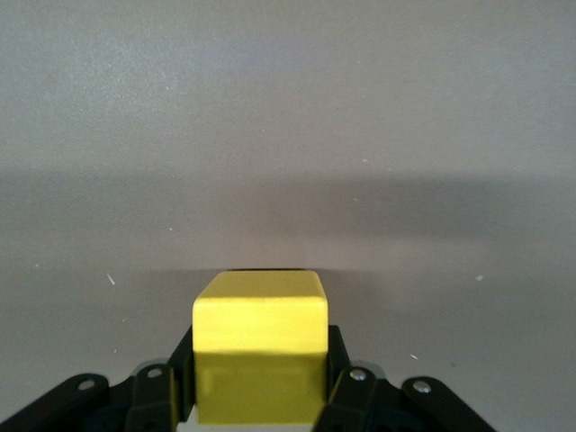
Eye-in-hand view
Input: Work out how far the surface at (539, 63) is from the camera's viewpoint. Use centimetres.
Output: 15.5 centimetres
Input: Work out how far the surface at (539, 41) is from the camera's viewpoint. Use centimetres.
Output: 15.3 centimetres
Input: Work out how far the surface at (355, 168) is from the camera's viewpoint. Use centimetres.
Output: 16.7 centimetres
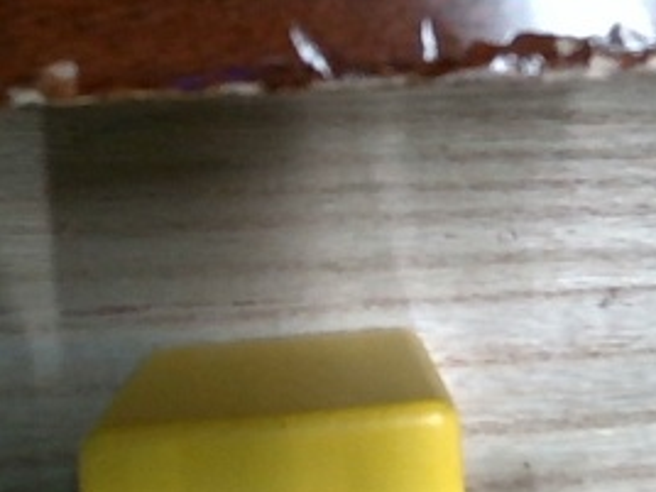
Input: Work out how far the surface at (74, 3) is from the camera's viewpoint. Use centimetres.
Output: 7.9 centimetres
Input: Work out how far the surface at (400, 108) is from the camera's viewpoint. Use centimetres.
Output: 16.4 centimetres
Input: Work out how far the surface at (593, 170) is from the camera's viewpoint. Use centimetres.
Output: 16.6 centimetres
